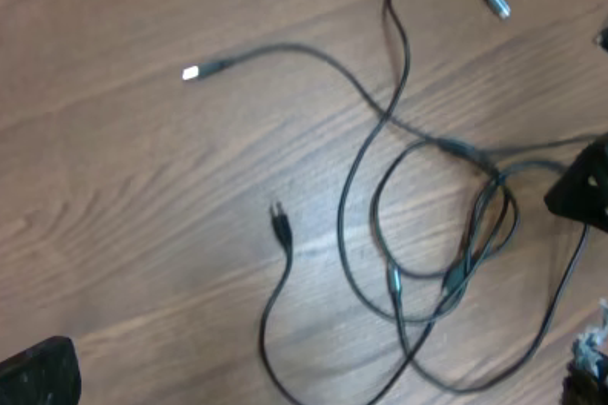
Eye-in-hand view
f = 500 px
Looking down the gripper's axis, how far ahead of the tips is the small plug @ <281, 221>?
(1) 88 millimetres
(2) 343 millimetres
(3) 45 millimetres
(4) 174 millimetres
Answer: 2
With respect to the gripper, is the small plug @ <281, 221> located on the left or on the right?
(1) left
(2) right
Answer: 1
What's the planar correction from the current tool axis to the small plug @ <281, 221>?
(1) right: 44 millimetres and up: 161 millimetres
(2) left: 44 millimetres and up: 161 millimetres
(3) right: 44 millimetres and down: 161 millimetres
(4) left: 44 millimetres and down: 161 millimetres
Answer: 4
